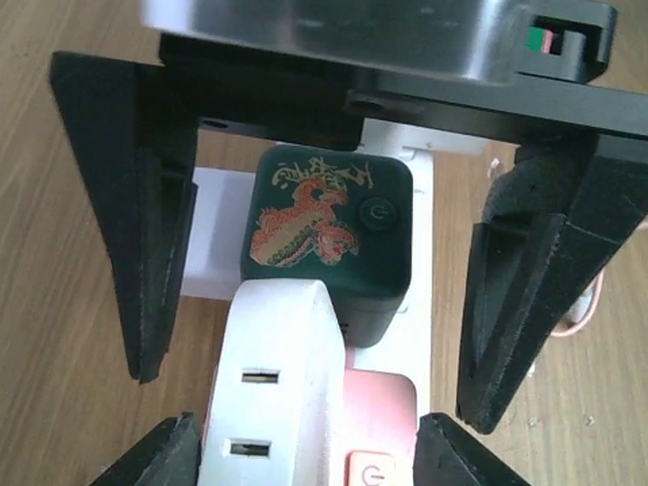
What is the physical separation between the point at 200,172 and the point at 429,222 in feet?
0.364

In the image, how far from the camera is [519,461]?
23.3cm

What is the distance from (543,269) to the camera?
4.69 inches

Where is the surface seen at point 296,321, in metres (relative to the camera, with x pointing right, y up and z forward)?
(-0.005, -0.015, 0.101)

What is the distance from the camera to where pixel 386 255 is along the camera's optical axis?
173mm

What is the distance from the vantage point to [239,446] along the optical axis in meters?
0.088

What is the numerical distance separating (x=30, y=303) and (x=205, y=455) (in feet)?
0.641

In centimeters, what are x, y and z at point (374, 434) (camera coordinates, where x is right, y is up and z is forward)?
(1.4, -5.2, 14.4)

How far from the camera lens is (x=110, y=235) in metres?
0.119

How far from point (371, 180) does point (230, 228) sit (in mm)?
56

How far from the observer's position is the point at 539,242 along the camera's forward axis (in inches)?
4.74

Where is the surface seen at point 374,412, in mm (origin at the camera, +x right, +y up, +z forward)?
(14, -47, 147)

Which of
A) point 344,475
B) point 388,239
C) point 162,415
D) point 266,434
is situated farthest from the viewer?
point 162,415

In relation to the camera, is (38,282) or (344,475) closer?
(344,475)

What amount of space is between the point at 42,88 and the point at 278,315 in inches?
10.97

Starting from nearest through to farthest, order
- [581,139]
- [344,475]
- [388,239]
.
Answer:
[581,139]
[344,475]
[388,239]

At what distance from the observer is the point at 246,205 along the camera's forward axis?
0.677ft

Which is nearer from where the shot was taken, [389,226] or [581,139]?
[581,139]

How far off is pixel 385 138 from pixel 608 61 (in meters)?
0.119

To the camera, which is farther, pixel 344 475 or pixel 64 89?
pixel 344 475

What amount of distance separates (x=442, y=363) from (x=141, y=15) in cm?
28.7

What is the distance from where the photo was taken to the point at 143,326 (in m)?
0.127

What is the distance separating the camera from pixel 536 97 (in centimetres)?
10.9
